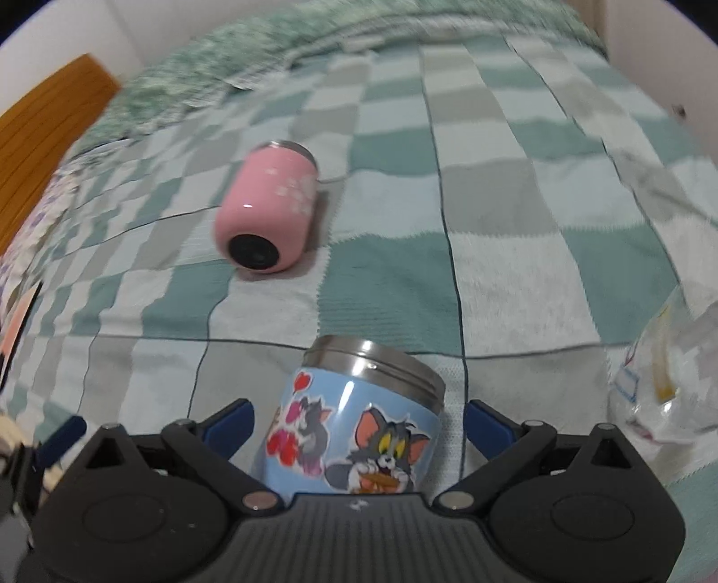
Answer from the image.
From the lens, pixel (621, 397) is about 14 centimetres away.
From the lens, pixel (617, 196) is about 23 centimetres away.
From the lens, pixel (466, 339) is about 21 centimetres away.
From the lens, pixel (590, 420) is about 16 centimetres away.
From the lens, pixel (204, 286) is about 30 centimetres away.
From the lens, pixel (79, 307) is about 36 centimetres away.
